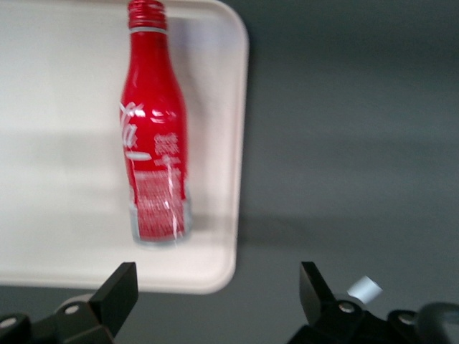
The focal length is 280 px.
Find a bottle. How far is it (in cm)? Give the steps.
Pixel: (154, 136)
Edges: (121, 124), (186, 118)
Size in pixels = √((186 − 121)² + (124 − 118)²) = 65 px
Physical size ≈ 4.9 cm
Distance = focal length × physical size ÷ size in pixels = 280 × 4.9 ÷ 65 = 21.1 cm
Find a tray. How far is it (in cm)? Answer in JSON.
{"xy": [64, 87], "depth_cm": 24.5}
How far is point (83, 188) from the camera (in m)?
0.27
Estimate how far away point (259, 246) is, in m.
0.28
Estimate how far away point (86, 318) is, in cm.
9.1
